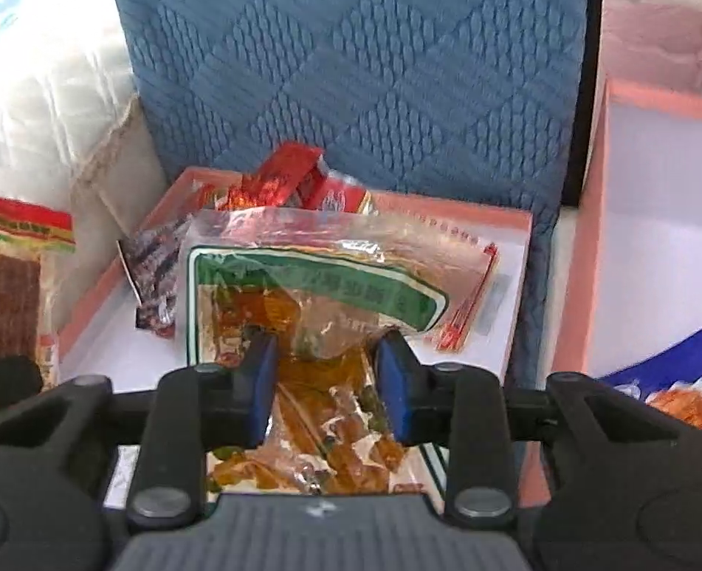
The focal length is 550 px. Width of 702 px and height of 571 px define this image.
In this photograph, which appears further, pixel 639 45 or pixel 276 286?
pixel 639 45

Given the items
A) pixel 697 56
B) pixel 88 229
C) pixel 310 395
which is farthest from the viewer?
pixel 697 56

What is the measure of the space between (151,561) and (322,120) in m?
0.409

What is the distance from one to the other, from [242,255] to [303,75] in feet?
0.947

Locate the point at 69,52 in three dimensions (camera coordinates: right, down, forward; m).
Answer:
(-0.271, -0.218, 0.437)

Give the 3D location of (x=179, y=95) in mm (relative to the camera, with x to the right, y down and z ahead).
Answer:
(-150, -163, 436)

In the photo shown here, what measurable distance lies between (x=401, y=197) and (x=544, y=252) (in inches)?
4.82

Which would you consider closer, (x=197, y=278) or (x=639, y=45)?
(x=197, y=278)

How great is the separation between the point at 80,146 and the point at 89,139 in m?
0.011

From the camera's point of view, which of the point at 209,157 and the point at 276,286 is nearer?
the point at 276,286

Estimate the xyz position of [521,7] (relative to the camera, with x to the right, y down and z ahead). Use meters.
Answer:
(0.112, -0.174, 0.304)

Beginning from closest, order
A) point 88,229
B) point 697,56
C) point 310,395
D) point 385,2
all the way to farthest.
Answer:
point 310,395 → point 385,2 → point 88,229 → point 697,56

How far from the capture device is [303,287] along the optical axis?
14.8 cm

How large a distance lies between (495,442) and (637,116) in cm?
33.5

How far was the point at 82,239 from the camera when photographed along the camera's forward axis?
0.408 metres

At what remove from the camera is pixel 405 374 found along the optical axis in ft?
0.351

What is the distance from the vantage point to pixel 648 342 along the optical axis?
0.335 m

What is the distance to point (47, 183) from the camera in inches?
14.38

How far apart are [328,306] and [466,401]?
0.065m

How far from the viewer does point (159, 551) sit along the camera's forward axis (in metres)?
0.050

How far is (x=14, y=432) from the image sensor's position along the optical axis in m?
0.072

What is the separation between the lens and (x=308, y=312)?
146mm

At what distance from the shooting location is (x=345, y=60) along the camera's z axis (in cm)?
37.8
